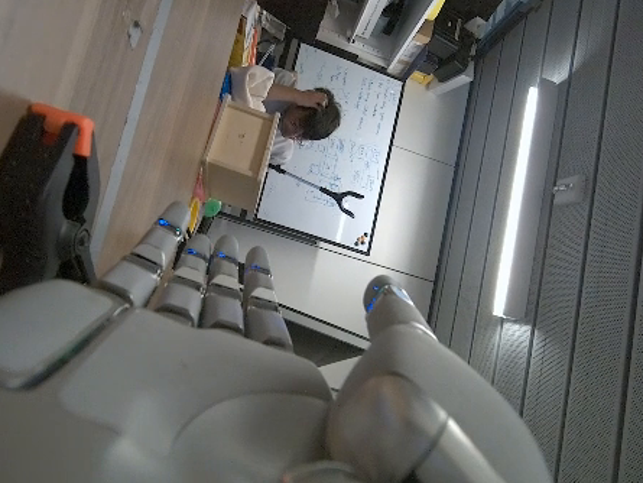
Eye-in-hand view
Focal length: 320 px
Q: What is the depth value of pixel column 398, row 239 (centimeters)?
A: 233.6 centimeters.
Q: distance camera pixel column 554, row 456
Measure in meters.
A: 1.424 meters.
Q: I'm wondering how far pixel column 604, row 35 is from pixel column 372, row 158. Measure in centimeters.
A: 113.2 centimeters.
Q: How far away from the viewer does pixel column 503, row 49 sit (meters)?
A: 2.260 meters.
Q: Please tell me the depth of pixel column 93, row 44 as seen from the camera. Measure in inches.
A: 6.6 inches.
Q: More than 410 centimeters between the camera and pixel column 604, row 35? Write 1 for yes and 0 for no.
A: 0
